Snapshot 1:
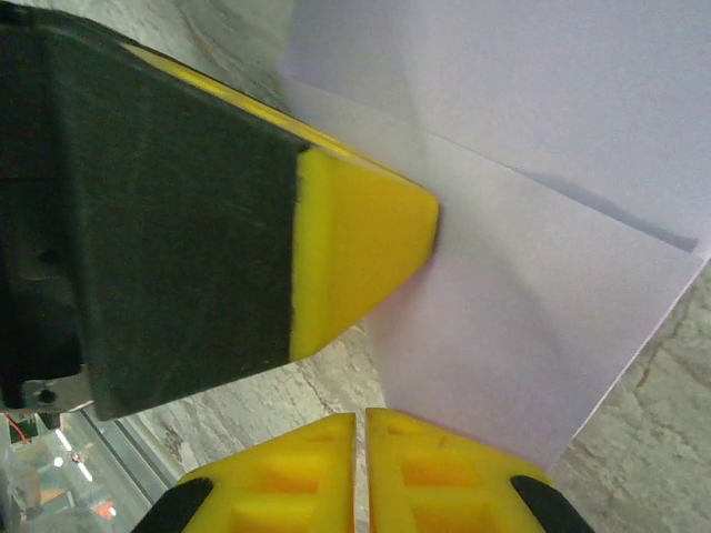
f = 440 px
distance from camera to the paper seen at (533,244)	8.3 centimeters
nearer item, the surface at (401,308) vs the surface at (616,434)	the surface at (616,434)
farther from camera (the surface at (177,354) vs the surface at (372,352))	the surface at (372,352)
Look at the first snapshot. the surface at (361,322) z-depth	11.4 centimeters
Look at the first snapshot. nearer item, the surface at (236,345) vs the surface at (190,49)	the surface at (236,345)
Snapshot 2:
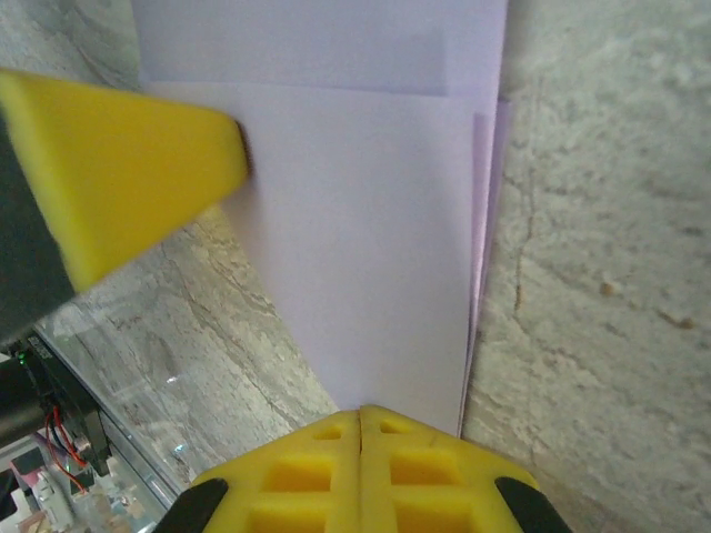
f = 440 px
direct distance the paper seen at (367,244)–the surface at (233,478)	4.3 centimeters
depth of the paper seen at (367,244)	7.8 centimeters
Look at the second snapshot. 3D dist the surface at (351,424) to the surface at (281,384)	3.7 centimeters
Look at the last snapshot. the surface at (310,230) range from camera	8.7 centimeters
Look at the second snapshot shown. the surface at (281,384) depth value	11.5 centimeters
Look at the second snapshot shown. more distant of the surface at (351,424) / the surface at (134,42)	the surface at (134,42)
